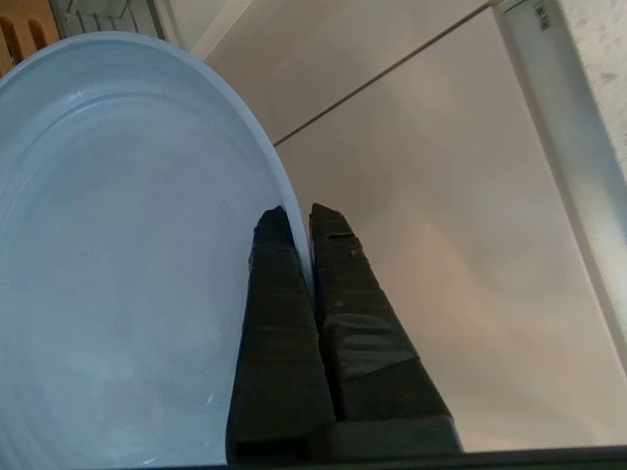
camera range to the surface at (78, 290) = 18.6 cm
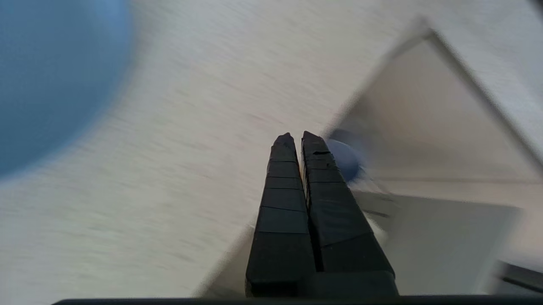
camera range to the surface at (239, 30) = 20.1 cm
